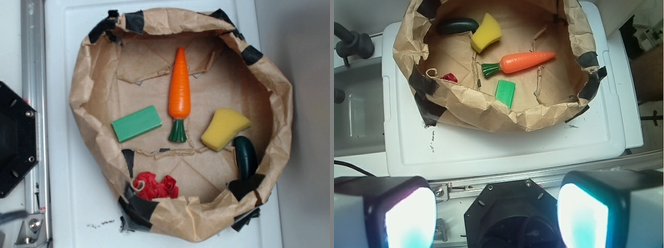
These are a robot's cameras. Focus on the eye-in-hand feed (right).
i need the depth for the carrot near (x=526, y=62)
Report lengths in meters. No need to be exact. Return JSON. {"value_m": 0.28}
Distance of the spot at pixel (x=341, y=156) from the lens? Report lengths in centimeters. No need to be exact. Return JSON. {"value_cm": 29}
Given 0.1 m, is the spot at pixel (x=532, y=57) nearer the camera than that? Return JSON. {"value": false}
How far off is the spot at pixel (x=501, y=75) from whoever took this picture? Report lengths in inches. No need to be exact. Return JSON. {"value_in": 11}
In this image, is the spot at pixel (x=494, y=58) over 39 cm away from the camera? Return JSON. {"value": false}
